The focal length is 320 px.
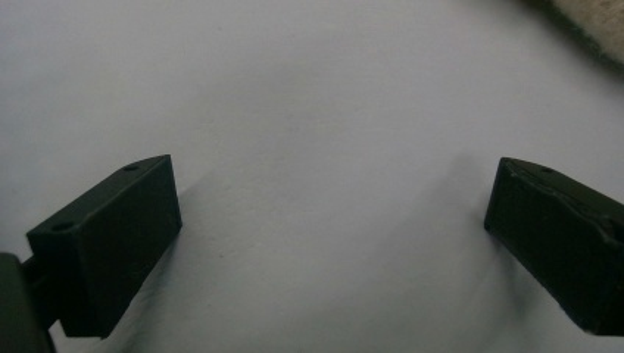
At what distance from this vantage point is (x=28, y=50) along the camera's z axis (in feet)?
0.40

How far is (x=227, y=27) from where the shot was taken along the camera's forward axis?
130 millimetres

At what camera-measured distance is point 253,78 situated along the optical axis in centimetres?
12.0

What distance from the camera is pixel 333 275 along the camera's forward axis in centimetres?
9.2

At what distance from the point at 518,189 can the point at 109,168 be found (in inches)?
4.70

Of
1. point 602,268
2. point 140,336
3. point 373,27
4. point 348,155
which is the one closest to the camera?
point 602,268

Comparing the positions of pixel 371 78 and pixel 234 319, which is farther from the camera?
pixel 371 78

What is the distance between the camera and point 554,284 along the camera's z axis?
6.7 cm

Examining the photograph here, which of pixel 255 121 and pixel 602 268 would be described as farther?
pixel 255 121

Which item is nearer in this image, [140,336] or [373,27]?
[140,336]

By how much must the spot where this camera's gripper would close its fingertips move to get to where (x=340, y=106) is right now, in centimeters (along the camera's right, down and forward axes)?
(0.0, -2.7, 0.4)

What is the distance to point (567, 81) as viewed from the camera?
0.12m

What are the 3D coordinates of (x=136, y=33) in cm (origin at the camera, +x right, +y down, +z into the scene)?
(-7.1, -5.8, 12.7)

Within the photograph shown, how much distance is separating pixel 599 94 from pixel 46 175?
0.657ft

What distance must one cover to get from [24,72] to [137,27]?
4.4cm

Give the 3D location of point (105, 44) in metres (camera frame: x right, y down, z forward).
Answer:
(-0.081, -0.052, 0.124)

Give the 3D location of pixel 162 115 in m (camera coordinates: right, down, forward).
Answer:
(-0.053, -0.022, 0.112)

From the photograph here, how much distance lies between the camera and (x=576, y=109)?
0.12 meters

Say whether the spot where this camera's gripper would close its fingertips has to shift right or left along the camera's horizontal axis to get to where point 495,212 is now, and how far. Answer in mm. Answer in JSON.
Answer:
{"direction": "right", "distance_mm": 39}

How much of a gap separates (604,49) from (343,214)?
12.9 centimetres

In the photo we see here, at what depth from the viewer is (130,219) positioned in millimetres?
67

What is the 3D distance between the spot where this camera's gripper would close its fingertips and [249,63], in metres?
0.06

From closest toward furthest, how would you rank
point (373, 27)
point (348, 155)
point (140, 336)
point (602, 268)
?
point (602, 268) → point (140, 336) → point (348, 155) → point (373, 27)

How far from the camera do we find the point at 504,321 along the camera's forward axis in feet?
0.29

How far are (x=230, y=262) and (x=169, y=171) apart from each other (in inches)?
1.23

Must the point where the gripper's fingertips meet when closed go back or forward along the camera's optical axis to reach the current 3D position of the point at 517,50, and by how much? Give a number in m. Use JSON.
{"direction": "forward", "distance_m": 0.019}
